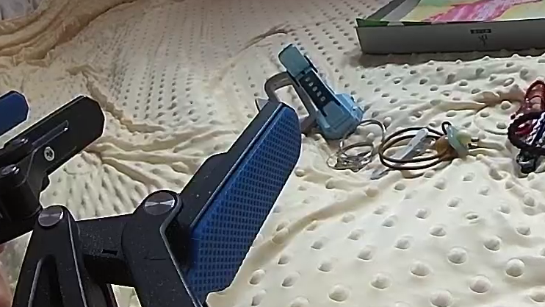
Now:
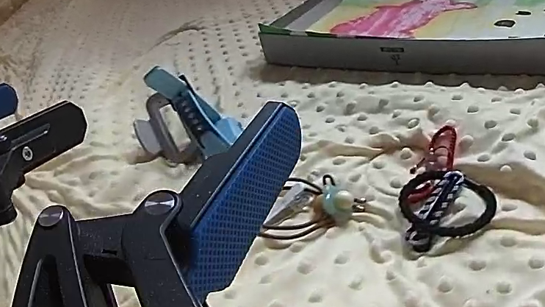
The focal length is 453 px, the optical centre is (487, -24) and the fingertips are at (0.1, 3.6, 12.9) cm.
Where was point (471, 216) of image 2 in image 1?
out of view
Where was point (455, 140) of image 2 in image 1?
out of view
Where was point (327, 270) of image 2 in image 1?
[459, 186]
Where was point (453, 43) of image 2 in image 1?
[532, 22]
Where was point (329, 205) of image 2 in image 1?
[453, 141]
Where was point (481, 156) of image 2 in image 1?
out of view
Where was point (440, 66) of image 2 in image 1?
[521, 43]
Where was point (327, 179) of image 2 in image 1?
[445, 125]
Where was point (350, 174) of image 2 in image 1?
[462, 122]
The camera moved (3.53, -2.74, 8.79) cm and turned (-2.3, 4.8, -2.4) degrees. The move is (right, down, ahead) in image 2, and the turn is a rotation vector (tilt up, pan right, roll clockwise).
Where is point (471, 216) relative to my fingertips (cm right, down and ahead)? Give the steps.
Match in image 1: out of view, so can't triangulate
Depth by eye ≈ 23.4 cm
Right of the camera ≈ -0.9 cm
Down from the camera ≈ 13.7 cm
Offset = (right, down, depth) - fingertips = (-0.9, 13.7, 23.4) - (0.1, 3.6, 12.9) = (-1.0, 10.1, 10.5) cm
Between the fingers? no
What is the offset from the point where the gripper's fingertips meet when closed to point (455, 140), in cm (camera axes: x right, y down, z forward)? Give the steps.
Match in image 1: out of view, so can't triangulate
Depth by eye ≈ 29.2 cm
Right of the camera ≈ -2.1 cm
Down from the camera ≈ 11.1 cm
Offset = (right, down, depth) - fingertips = (-2.1, 11.1, 29.2) - (0.1, 3.6, 12.9) = (-2.2, 7.5, 16.3) cm
Between the fingers? no
